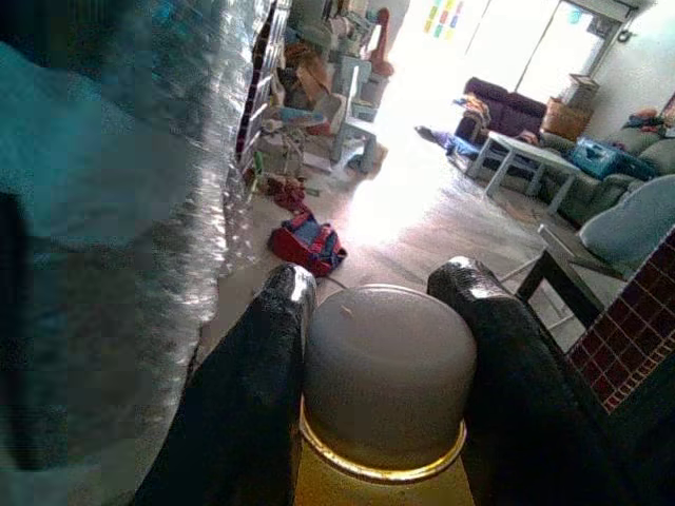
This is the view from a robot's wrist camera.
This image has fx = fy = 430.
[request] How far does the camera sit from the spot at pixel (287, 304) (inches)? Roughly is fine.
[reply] 3 in
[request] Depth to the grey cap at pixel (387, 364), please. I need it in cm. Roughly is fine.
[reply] 6 cm
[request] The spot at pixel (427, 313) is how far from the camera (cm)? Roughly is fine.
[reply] 7 cm
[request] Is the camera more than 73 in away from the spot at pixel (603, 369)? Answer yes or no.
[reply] no
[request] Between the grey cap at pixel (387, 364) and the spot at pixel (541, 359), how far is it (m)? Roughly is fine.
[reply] 0.02 m
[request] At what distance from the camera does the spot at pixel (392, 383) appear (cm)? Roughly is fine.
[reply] 6 cm
